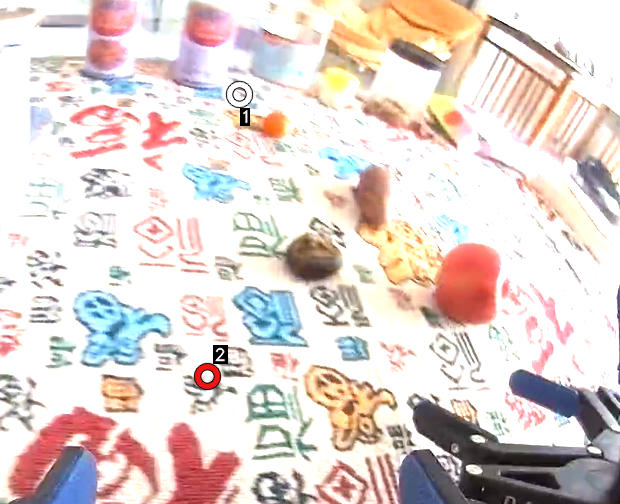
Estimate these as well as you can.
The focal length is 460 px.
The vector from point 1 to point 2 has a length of 40 cm.
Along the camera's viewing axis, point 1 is 54 cm out.
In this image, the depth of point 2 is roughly 24 cm.
